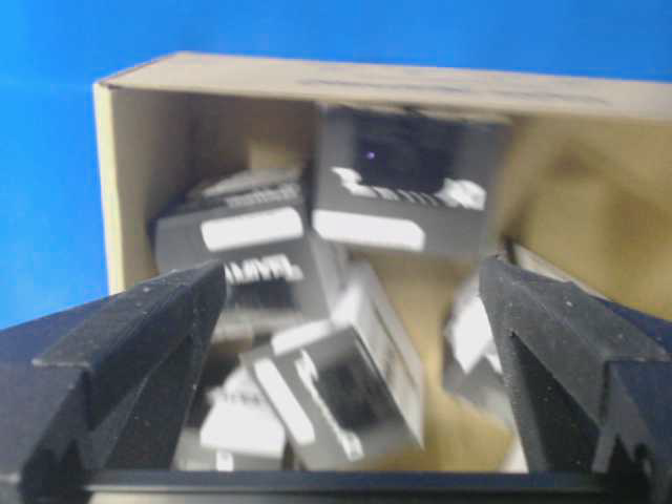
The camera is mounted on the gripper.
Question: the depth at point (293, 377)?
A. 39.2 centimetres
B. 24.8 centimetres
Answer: B

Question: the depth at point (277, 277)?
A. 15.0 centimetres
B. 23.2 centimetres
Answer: B

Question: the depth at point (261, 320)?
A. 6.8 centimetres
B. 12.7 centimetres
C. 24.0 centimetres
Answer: C

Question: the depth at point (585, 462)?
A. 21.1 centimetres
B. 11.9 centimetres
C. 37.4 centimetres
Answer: B

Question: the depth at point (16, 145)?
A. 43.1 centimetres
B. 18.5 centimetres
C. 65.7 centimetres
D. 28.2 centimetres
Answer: D

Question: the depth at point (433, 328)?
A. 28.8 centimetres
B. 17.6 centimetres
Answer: A

